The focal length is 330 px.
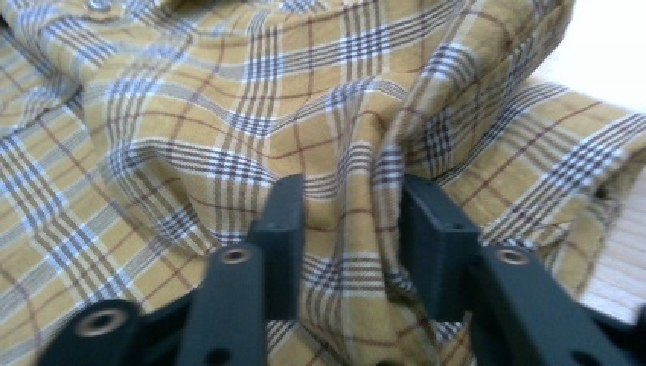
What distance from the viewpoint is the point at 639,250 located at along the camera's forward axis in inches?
4.60

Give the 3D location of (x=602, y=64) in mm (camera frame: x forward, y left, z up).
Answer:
(157, -134, 56)

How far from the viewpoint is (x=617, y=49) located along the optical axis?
161 mm

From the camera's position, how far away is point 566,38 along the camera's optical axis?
16.8 cm

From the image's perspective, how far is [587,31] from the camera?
0.170m

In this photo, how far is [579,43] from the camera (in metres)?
0.165

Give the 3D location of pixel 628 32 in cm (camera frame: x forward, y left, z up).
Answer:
(16.6, -15.4, 7.5)

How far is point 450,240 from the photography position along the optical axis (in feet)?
0.225

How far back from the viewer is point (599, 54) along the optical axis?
161 millimetres

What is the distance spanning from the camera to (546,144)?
0.100 m

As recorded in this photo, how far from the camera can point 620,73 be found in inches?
6.05
